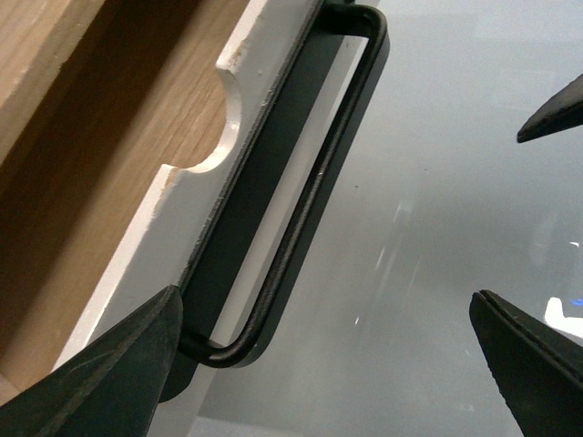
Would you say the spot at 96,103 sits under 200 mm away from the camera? No.
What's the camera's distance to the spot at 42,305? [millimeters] 210 mm.
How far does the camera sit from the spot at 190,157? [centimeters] 21.0 cm.
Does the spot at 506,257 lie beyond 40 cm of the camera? No.
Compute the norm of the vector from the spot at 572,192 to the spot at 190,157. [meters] 0.266 m.
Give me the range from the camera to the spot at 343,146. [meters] 0.144 m.
